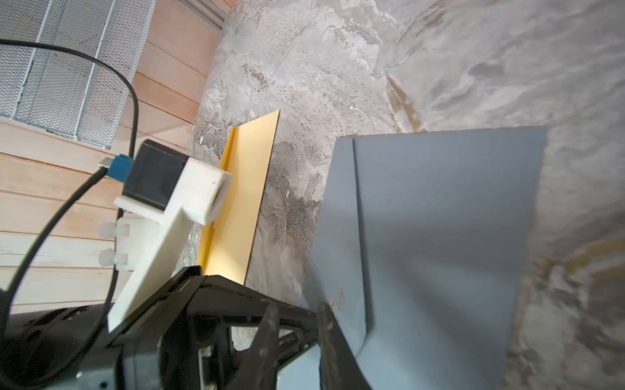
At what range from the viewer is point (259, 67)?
319 mm

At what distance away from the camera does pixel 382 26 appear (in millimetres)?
167

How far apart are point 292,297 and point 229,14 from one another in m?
0.61

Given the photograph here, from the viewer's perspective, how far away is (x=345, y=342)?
71mm

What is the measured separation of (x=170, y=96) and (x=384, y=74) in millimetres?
549

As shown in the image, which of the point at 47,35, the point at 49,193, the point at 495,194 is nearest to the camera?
the point at 495,194

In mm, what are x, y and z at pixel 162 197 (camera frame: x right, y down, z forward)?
(-75, 3, 120)

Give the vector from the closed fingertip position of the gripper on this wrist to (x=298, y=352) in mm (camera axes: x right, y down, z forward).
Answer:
(-1, 39, 35)

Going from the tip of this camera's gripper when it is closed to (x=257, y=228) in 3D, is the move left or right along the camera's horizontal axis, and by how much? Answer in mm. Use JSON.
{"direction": "left", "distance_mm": 45}

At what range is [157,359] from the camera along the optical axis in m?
0.09

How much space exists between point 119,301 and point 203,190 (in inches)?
2.51

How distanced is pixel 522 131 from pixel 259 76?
29.7cm

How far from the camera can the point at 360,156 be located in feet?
0.51

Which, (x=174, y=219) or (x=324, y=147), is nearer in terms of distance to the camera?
(x=174, y=219)

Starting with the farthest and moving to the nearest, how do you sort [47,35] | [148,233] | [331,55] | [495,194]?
[47,35] > [331,55] > [148,233] > [495,194]

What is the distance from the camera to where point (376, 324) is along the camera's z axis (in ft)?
0.40

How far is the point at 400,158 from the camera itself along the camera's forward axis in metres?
0.13

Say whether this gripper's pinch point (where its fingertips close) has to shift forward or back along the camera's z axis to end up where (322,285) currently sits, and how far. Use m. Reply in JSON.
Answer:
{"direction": "forward", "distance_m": 0.060}

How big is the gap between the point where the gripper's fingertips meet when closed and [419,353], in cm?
6.3

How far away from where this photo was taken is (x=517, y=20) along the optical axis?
106 mm

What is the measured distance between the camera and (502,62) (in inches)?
4.22

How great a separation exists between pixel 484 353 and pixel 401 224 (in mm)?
60

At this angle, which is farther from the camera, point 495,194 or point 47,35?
point 47,35

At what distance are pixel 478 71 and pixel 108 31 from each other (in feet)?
1.94

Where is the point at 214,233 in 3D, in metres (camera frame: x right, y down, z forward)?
(-0.117, 0.053, 0.300)

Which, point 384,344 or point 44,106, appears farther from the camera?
point 44,106

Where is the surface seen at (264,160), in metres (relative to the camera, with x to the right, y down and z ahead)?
(-0.041, -0.034, 0.249)
